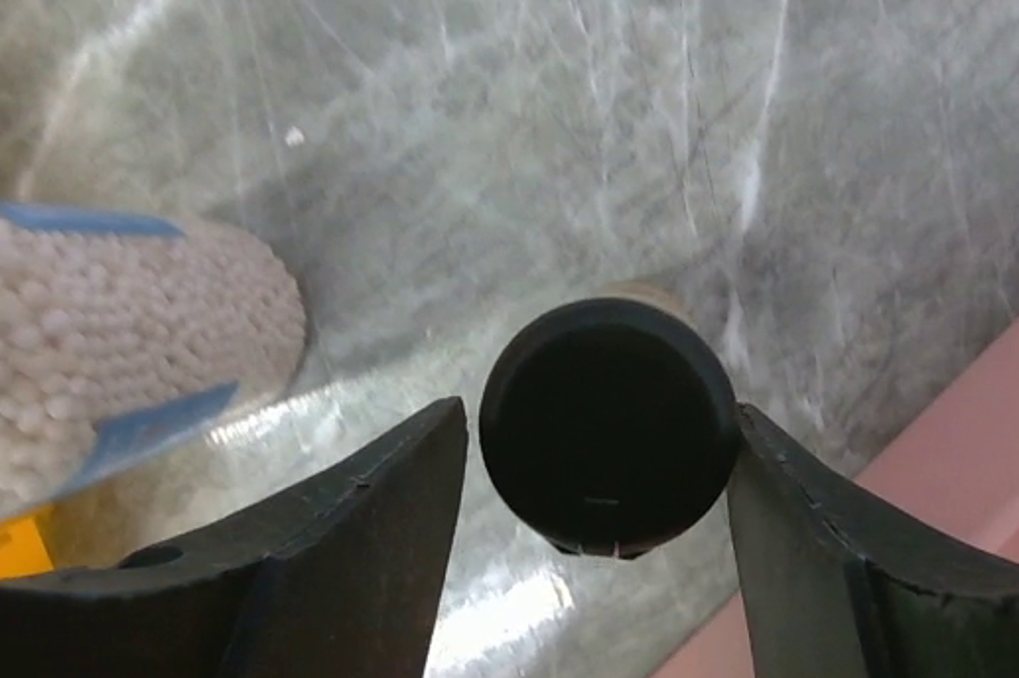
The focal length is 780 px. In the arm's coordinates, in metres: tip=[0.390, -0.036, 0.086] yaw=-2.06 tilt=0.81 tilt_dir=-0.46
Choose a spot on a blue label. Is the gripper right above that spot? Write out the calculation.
Blue label: pixel (26, 215)
Spot straight below the gripper: (590, 422)
Offset right in the image ≈ -0.101 m
Offset up in the image ≈ 0.039 m
Image right, in the arm's axes = (cos(yaw), sin(yaw)) = (cos(-2.06), sin(-2.06)) = (-0.470, -0.883)
Image up, in the arm's axes = (-sin(yaw), cos(yaw)) = (0.883, -0.470)
Move = offset right × image right + offset up × image up = -0.101 × (-0.470, -0.883) + 0.039 × (0.883, -0.470) = (0.082, 0.071) m
New position = tip + move = (0.390, -0.036) + (0.082, 0.071) = (0.472, 0.035) m
Distance to move = √(0.082² + 0.071²) = 0.108 m
Lined up (within 0.02 m)? 0.108 ≥ 0.02, so no
